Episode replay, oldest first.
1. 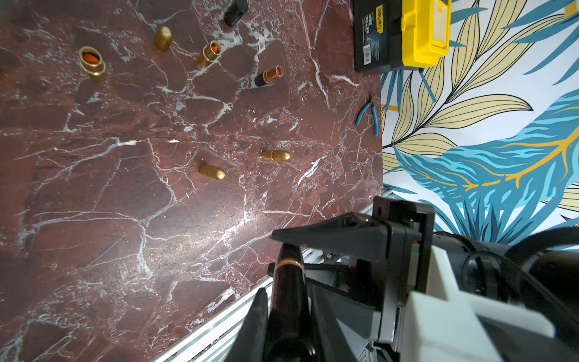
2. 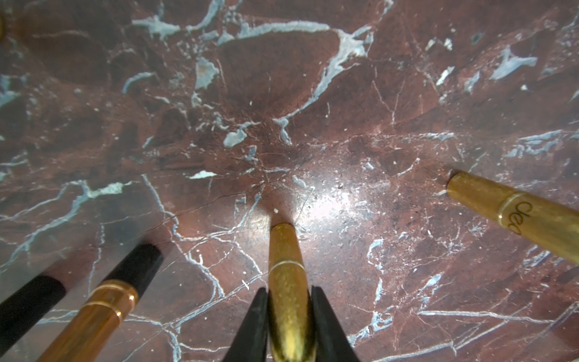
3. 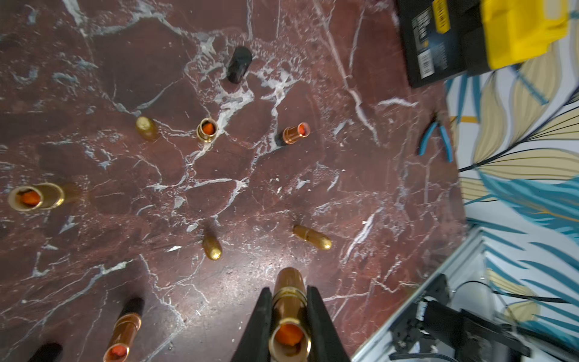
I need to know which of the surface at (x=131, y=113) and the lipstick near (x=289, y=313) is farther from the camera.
The surface at (x=131, y=113).
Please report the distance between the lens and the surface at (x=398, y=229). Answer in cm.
~41.6 cm.
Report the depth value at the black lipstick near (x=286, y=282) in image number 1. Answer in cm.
~10.2 cm.
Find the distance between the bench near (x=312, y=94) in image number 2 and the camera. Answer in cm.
~10.7 cm.
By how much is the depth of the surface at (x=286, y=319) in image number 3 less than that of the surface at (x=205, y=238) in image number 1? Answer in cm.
26.8 cm.
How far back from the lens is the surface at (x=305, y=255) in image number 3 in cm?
~31.3 cm.
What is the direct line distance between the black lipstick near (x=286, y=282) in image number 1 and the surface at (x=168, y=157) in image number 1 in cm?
~27.7 cm.
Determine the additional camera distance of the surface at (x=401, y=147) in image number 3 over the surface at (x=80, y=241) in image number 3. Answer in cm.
~22.3 cm.
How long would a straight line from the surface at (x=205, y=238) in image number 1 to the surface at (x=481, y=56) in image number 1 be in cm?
~76.6 cm.
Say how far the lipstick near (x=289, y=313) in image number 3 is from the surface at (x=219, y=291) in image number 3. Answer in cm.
~20.9 cm.
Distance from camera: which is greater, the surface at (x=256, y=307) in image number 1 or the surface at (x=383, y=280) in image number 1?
The surface at (x=383, y=280) in image number 1.
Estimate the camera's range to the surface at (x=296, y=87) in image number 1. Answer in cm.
~44.1 cm.
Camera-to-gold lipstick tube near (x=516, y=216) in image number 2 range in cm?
~9.6 cm.
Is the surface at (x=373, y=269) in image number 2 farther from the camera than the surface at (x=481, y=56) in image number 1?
No.
